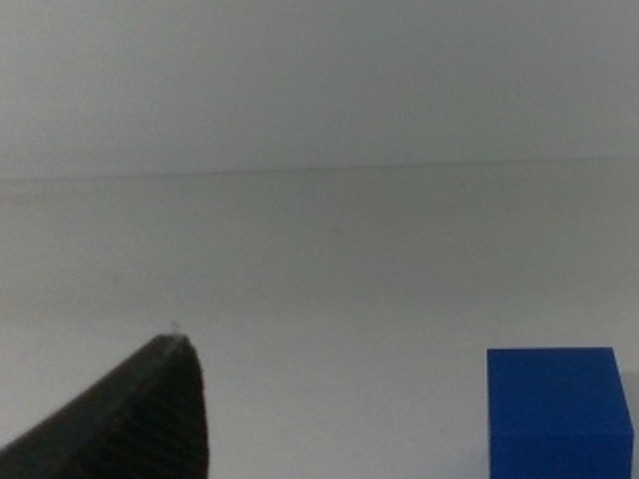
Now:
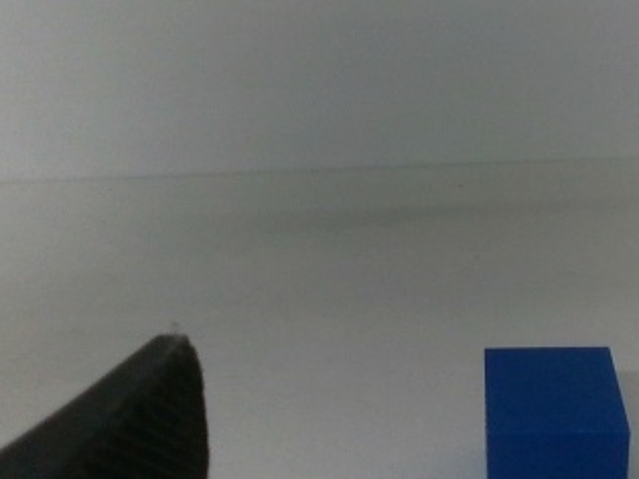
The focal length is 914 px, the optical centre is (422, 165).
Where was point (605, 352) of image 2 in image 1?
[609, 352]
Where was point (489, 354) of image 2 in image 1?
[493, 354]
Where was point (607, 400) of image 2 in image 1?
[611, 401]
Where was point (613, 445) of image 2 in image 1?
[617, 447]
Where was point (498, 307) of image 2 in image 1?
[499, 307]
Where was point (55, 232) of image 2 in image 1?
[55, 231]
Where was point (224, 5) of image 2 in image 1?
[224, 3]
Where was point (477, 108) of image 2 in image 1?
[478, 107]
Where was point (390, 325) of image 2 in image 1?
[391, 325]
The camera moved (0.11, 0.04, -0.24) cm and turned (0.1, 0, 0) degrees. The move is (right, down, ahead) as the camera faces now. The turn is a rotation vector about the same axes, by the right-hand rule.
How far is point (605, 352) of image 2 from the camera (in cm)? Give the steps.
In image 1: (609, 352)
Lens distortion: small
With the camera's turn undone = (609, 352) rotated by (-0.1, 0, 0) degrees = (609, 354)
Disparity in x = 609 - 605 = 4 px, too small to triangulate
Depth ~ 35.5 cm
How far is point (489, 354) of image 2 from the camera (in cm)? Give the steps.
In image 1: (493, 354)
Lens distortion: small
With the camera's turn undone = (493, 354) rotated by (-0.1, 0, 0) degrees = (493, 356)
Disparity in x = 493 - 489 = 4 px, too small to triangulate
Depth ~ 35.7 cm
